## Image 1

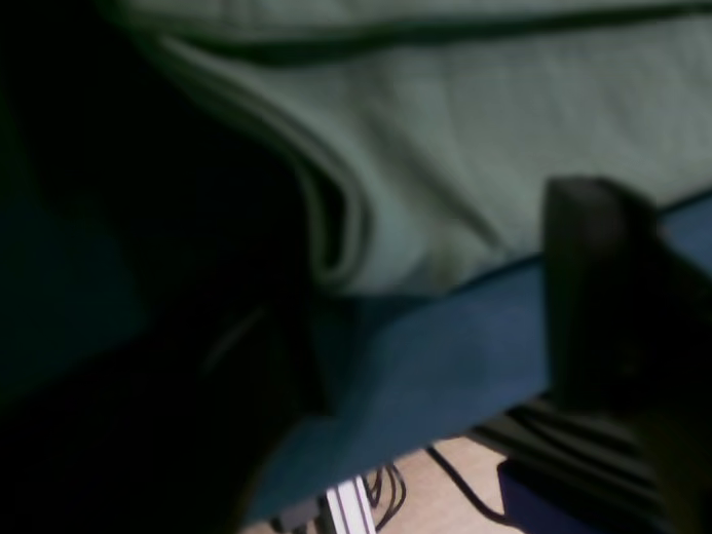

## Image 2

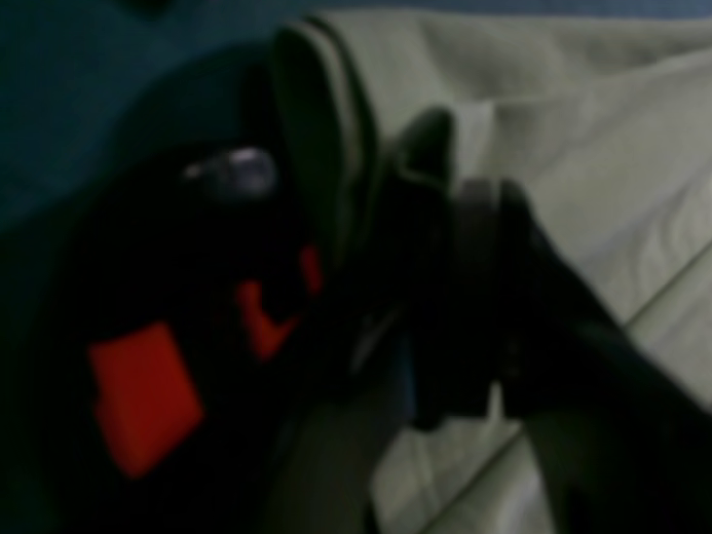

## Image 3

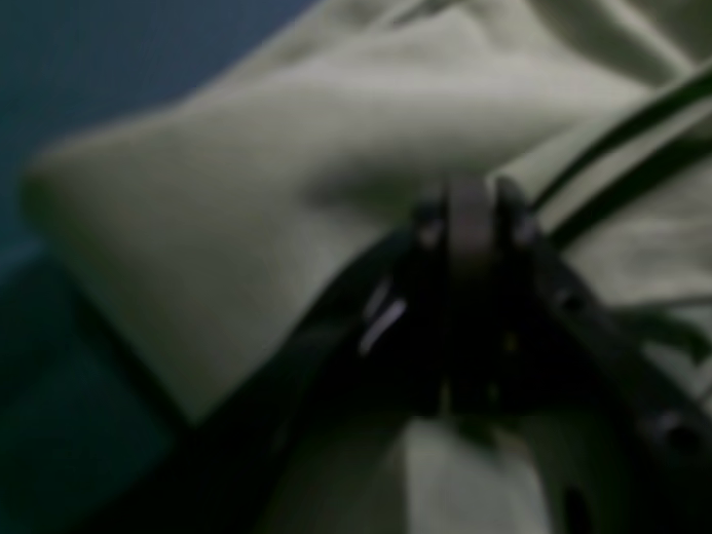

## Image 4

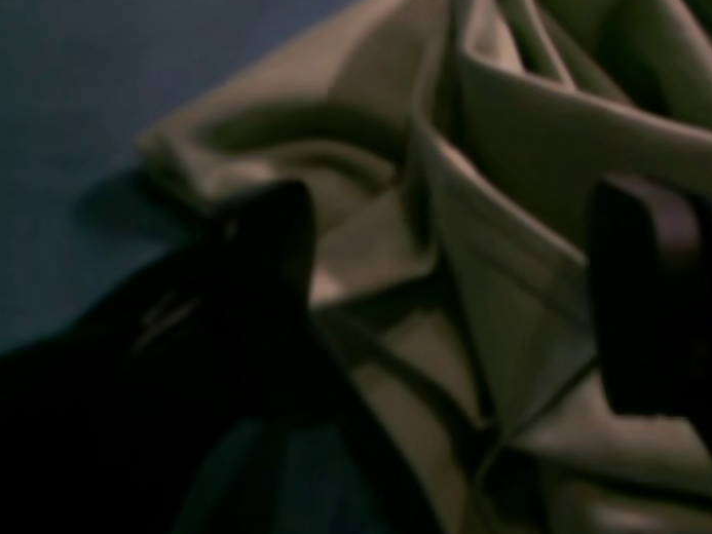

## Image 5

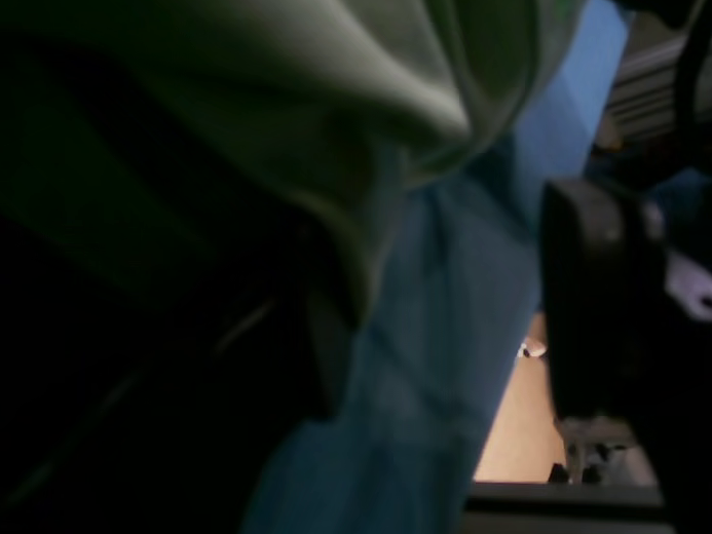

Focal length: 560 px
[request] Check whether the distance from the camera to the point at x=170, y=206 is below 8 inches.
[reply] Yes
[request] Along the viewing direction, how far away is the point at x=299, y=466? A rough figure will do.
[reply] Approx. 5 inches
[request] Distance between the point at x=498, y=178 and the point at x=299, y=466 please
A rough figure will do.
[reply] Approx. 5 inches
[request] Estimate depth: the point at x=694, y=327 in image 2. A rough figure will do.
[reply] Approx. 10 inches
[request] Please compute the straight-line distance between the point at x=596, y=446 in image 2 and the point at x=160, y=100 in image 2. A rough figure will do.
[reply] Approx. 3 inches
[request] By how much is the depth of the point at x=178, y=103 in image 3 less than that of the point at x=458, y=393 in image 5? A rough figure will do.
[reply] 1 inch
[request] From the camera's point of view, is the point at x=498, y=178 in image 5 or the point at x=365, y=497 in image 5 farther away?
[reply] The point at x=498, y=178 in image 5
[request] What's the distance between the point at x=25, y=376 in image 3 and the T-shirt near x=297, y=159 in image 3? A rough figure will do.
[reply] Approx. 3 inches
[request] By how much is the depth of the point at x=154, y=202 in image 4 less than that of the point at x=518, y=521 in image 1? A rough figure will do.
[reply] 8 inches
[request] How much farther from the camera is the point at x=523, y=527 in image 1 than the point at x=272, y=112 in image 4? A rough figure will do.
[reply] 8 inches
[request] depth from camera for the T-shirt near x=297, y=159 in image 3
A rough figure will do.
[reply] Approx. 5 inches
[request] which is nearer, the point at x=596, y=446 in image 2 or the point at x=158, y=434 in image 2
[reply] The point at x=596, y=446 in image 2
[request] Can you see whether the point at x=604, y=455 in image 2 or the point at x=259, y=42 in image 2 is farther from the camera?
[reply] The point at x=259, y=42 in image 2
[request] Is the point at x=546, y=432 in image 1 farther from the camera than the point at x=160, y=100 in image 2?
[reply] Yes
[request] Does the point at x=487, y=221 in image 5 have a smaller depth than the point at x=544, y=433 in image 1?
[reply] Yes
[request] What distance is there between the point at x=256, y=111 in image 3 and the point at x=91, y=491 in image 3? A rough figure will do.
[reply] Approx. 4 inches
